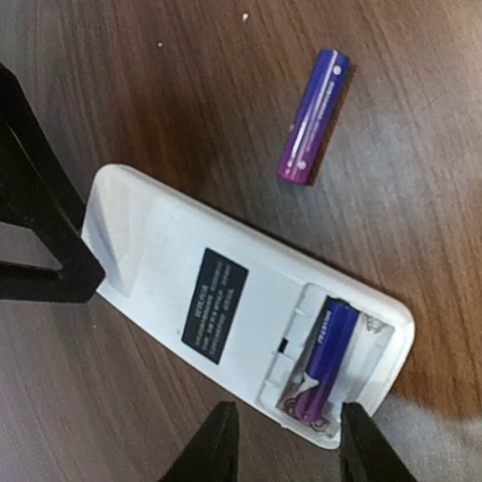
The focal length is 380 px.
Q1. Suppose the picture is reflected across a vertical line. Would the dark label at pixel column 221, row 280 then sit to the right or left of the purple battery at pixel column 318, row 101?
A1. right

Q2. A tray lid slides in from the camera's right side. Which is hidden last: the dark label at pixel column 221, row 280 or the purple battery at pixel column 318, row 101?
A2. the dark label

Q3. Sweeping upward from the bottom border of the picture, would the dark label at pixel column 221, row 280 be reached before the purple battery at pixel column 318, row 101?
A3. yes

